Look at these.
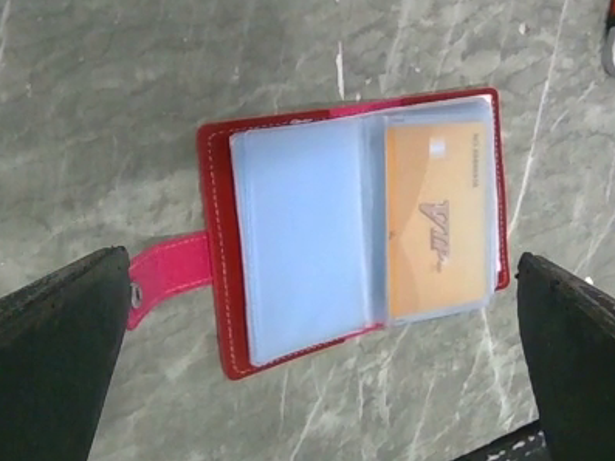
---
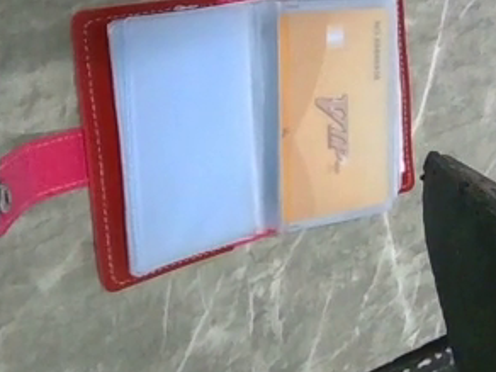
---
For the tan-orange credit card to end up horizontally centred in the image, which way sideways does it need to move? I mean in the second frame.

Left

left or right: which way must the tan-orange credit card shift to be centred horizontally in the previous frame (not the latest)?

Left

